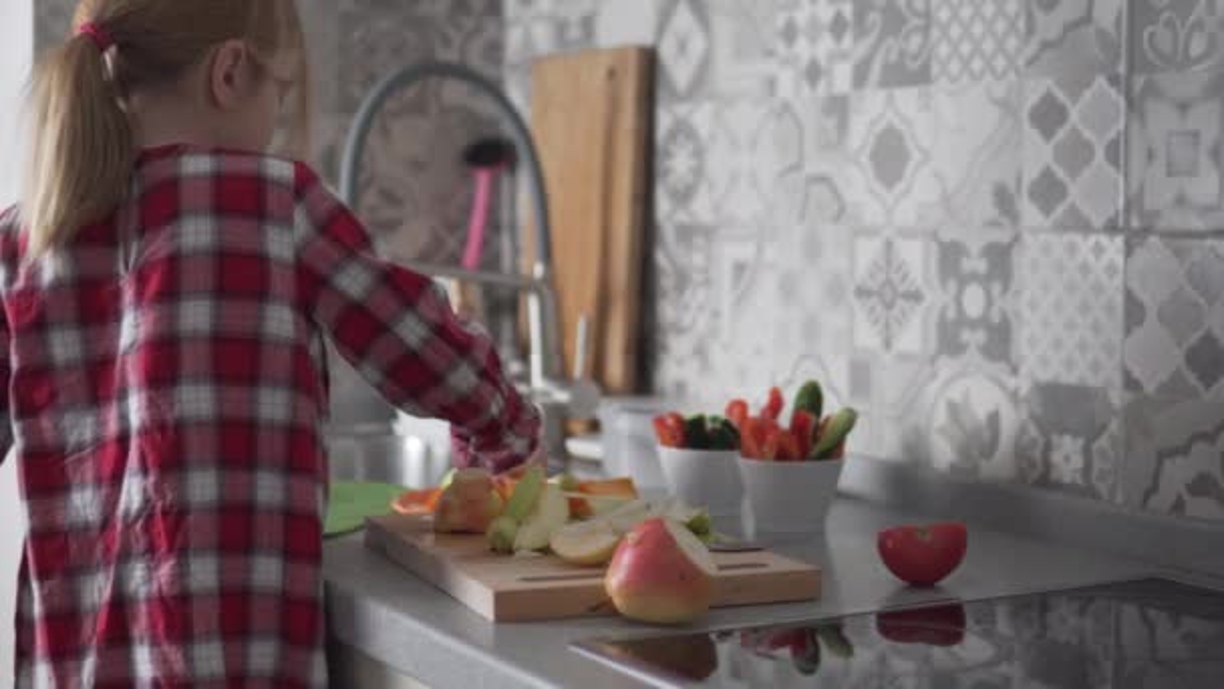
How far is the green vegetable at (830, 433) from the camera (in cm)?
160.1
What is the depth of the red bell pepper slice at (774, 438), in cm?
159.7
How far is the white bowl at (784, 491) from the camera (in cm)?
158.7
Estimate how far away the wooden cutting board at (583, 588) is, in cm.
127.9
